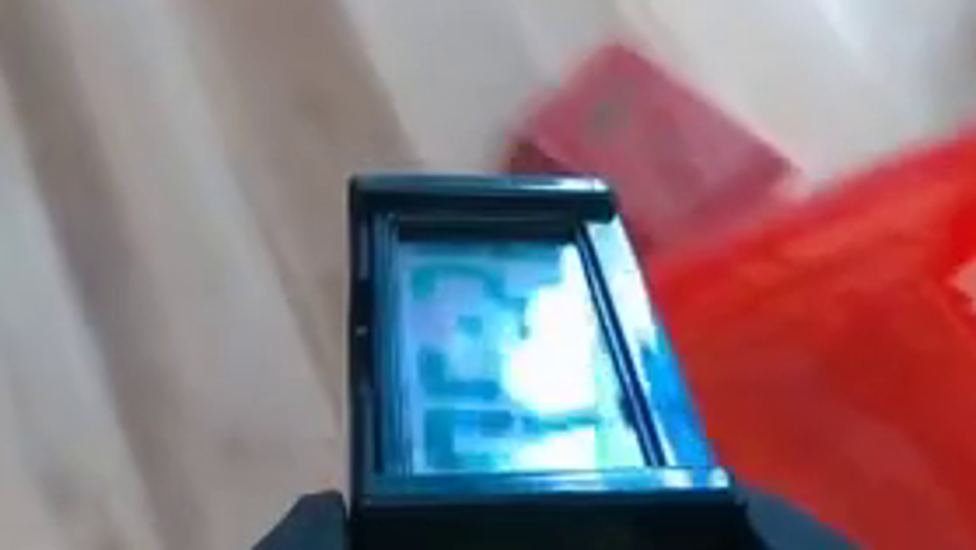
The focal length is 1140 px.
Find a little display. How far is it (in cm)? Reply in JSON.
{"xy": [508, 380], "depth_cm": 11.2}
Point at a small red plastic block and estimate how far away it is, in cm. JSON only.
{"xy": [624, 127], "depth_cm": 26.1}
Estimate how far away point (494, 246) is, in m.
0.131
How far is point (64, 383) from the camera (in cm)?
23.9
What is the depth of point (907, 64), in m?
0.323
